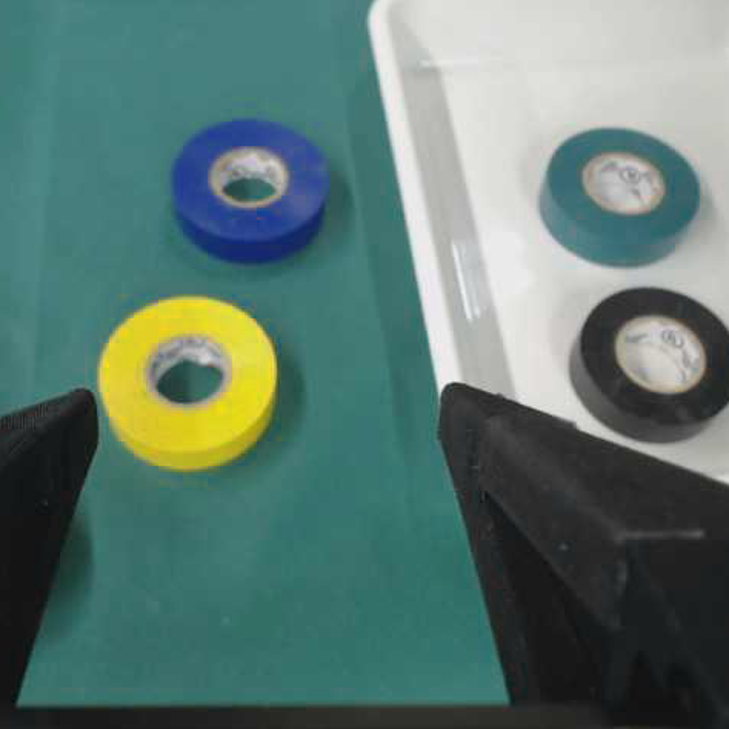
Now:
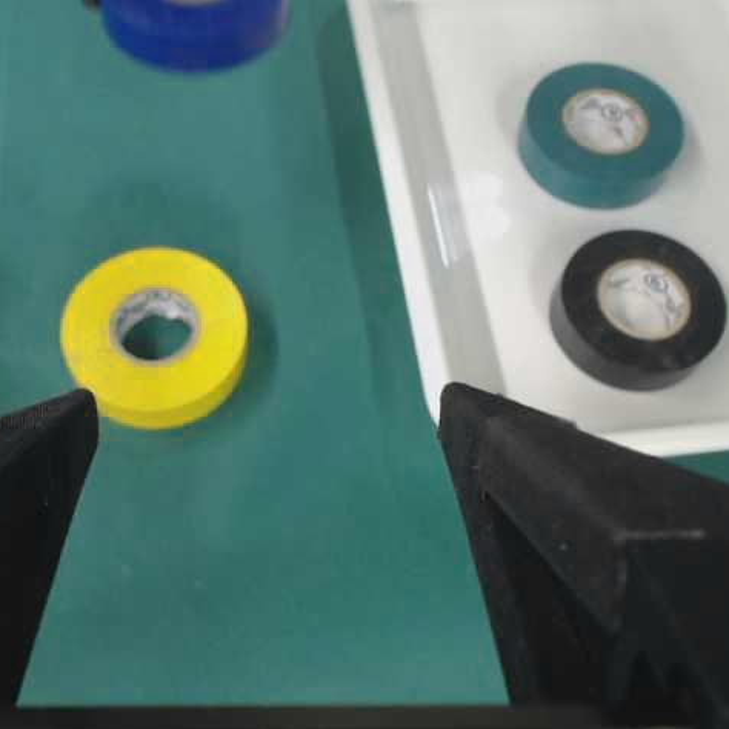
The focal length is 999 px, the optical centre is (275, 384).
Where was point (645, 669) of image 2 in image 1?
on the gripper
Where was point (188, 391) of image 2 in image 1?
[219, 434]
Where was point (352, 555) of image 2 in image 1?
[375, 597]
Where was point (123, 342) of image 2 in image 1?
[158, 386]
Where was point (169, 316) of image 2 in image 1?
[202, 362]
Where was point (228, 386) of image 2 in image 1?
[257, 431]
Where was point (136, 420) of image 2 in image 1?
[166, 460]
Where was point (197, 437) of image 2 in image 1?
[226, 479]
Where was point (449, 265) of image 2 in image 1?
[472, 318]
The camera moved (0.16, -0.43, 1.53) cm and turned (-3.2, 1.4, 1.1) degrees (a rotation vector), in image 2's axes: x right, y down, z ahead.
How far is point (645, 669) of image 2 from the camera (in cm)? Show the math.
In image 1: it moves with the camera, so can't triangulate
Depth by eye ≈ 8.4 cm
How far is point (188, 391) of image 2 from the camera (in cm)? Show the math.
In image 1: (219, 434)
Lens distortion: small
Without the rotation = (219, 434) rotated by (3.2, -1.4, -1.1) degrees = (195, 380)
Disparity in y = 380 − 391 = -11 px
Pixels from centre = 380 − 384 = -4 px
Depth = (focal length × move down − pixels from centre × move ahead) / disparity = (999 × (-0.43) − (-4) × 1.53) / (-11) = (-429.57 − (-6.12)) / (-11) = -423.45 / (-11) = 38.5 cm
